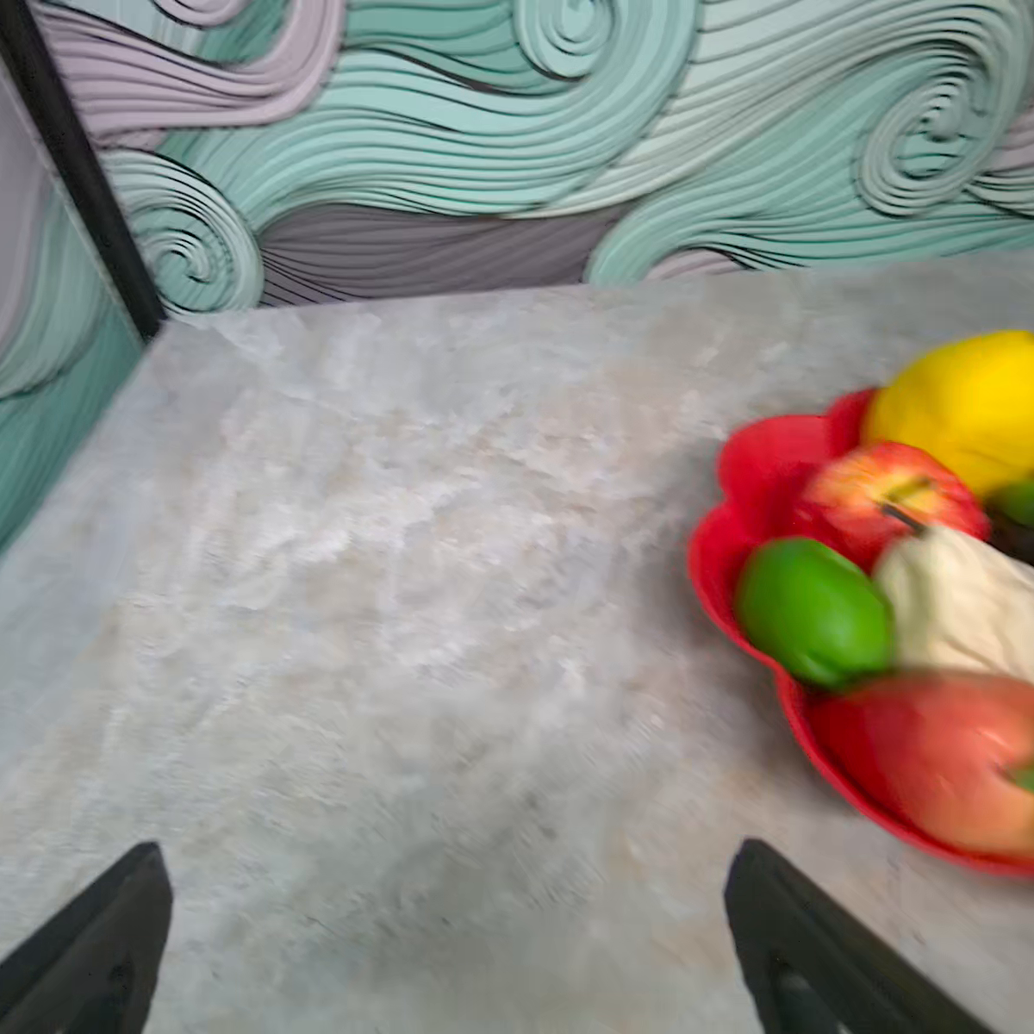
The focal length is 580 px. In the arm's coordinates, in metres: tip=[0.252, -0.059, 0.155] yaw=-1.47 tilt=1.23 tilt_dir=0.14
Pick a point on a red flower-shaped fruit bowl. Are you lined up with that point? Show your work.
Red flower-shaped fruit bowl: at (776, 450)
Going straight down, the gripper lands at: (483, 1007)
Offset right in the picture ≈ 0.174 m
Offset up in the picture ≈ 0.219 m
Picture right, in the arm's axes = (cos(yaw), sin(yaw)) = (cos(-1.47), sin(-1.47)) = (0.101, -0.995)
Picture up, in the arm's axes = (-sin(yaw), cos(yaw)) = (0.995, 0.101)
Move = offset right × picture right + offset up × picture up = 0.174 × (0.101, -0.995) + 0.219 × (0.995, 0.101) = (0.235, -0.151) m
Target = tip + move = (0.252, -0.059) + (0.235, -0.151) = (0.487, -0.210) m
Distance to move = √(0.235² + (-0.151)²) = 0.279 m
Lined up (within 0.02 m)? 0.279 ≥ 0.02, so no
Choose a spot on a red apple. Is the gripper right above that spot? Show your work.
Red apple: at (885, 476)
Going straight down, the gripper lands at: (483, 1007)
Offset right in the picture ≈ 0.191 m
Offset up in the picture ≈ 0.165 m
Picture right, in the arm's axes = (cos(yaw), sin(yaw)) = (cos(-1.47), sin(-1.47)) = (0.101, -0.995)
Picture up, in the arm's axes = (-sin(yaw), cos(yaw)) = (0.995, 0.101)
Move = offset right × picture right + offset up × picture up = 0.191 × (0.101, -0.995) + 0.165 × (0.995, 0.101) = (0.183, -0.173) m
Target = tip + move = (0.252, -0.059) + (0.183, -0.173) = (0.435, -0.232) m
Distance to move = √(0.183² + (-0.173)²) = 0.252 m
Lined up (within 0.02 m)? 0.252 ≥ 0.02, so no
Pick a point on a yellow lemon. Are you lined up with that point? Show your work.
Yellow lemon: at (977, 403)
Going straight down, the gripper lands at: (483, 1007)
Offset right in the picture ≈ 0.236 m
Offset up in the picture ≈ 0.188 m
Picture right, in the arm's axes = (cos(yaw), sin(yaw)) = (cos(-1.47), sin(-1.47)) = (0.101, -0.995)
Picture up, in the arm's axes = (-sin(yaw), cos(yaw)) = (0.995, 0.101)
Move = offset right × picture right + offset up × picture up = 0.236 × (0.101, -0.995) + 0.188 × (0.995, 0.101) = (0.211, -0.216) m
Target = tip + move = (0.252, -0.059) + (0.211, -0.216) = (0.463, -0.275) m
Distance to move = √(0.211² + (-0.216)²) = 0.302 m
Lined up (within 0.02 m)? 0.302 ≥ 0.02, so no
